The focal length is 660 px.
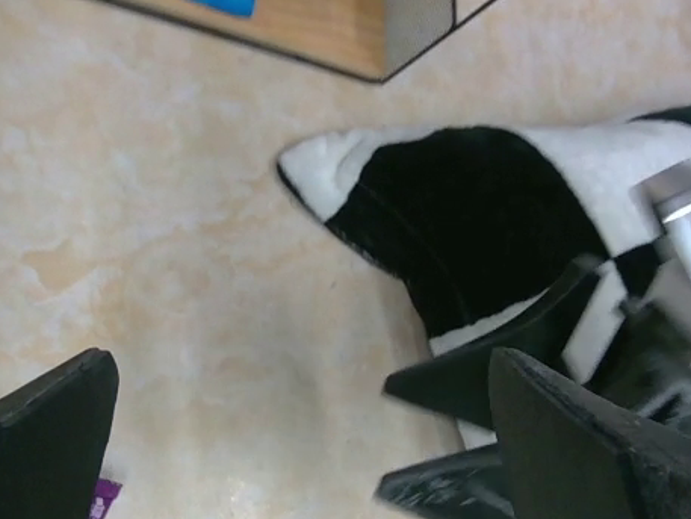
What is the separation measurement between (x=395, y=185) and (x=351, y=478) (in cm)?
21.0

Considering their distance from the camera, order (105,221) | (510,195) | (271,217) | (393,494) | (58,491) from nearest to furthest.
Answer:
(58,491) → (393,494) → (105,221) → (510,195) → (271,217)

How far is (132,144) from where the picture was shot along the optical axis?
0.417 metres

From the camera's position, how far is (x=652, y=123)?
0.510m

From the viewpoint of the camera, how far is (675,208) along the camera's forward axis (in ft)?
0.818

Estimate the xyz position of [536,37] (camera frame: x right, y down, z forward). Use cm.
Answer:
(18.8, -22.1, 66.5)

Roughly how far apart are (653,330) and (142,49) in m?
0.352

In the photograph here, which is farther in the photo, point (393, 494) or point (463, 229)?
point (463, 229)

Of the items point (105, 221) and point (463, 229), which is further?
point (463, 229)

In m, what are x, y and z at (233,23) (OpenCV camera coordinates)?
(-0.080, -0.167, 0.460)

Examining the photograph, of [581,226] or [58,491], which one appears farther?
[581,226]

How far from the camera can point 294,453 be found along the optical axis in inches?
17.26

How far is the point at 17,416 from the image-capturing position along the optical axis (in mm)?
94

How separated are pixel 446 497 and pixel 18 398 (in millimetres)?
195

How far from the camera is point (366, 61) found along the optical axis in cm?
51.8

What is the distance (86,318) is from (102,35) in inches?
7.32

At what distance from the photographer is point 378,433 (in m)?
0.477

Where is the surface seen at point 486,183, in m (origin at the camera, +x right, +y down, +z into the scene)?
(0.092, -0.050, 0.439)

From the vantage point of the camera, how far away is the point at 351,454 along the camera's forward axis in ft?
1.513

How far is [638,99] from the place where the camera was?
0.741 meters

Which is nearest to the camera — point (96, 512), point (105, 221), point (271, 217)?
point (96, 512)

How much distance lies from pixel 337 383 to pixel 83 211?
20.9 cm

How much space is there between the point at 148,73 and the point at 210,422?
23.5cm
